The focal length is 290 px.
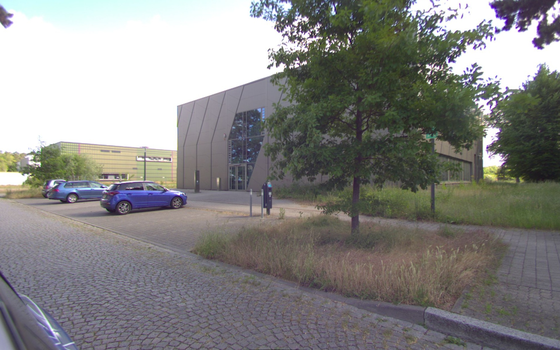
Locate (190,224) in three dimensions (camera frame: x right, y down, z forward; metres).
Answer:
(-3.03, 1.73, 10.37)

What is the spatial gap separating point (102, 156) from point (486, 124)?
8829cm

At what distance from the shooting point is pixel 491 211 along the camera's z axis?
30.7 feet

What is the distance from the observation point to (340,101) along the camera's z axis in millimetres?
4889

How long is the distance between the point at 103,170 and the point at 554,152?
91093mm

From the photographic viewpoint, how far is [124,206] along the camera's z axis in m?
13.2

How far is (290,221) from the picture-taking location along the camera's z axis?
9278 millimetres

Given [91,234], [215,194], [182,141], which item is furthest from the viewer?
[182,141]

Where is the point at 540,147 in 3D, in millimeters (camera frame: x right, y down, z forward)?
(33887, -3253, 37164)

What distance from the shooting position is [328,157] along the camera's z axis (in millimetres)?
5146

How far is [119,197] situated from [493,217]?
14425 millimetres

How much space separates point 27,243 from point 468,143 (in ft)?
32.5

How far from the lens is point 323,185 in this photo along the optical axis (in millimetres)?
6157

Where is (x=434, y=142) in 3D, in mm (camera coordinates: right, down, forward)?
(2739, -531, 5012)

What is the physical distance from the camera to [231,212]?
1296 centimetres

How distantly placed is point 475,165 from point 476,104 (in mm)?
36774

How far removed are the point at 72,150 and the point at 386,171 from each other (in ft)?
280

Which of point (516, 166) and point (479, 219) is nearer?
point (479, 219)

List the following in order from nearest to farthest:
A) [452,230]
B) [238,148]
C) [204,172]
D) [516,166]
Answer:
[452,230] < [204,172] < [516,166] < [238,148]

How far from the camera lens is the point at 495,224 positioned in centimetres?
877

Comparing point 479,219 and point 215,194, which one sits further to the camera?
point 215,194

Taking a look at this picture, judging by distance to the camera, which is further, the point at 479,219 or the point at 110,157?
the point at 110,157

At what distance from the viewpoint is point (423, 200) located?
1267 centimetres
